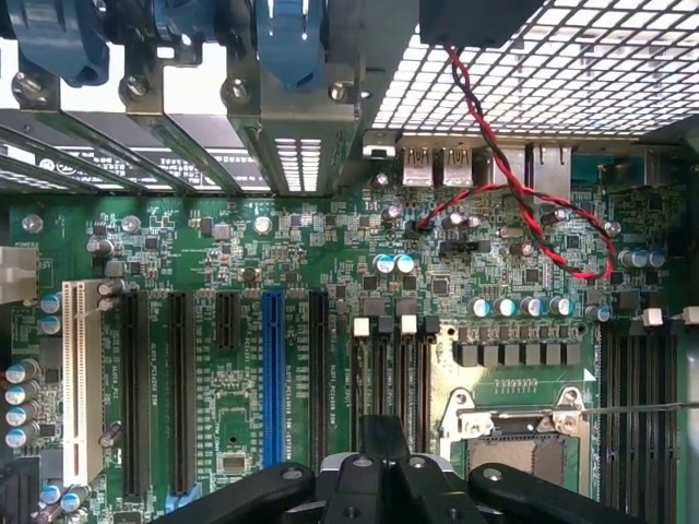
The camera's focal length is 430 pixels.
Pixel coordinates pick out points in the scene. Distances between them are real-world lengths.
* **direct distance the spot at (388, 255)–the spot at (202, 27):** 13.0 cm
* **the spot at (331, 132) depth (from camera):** 9.9 cm
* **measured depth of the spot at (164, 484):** 19.8 cm
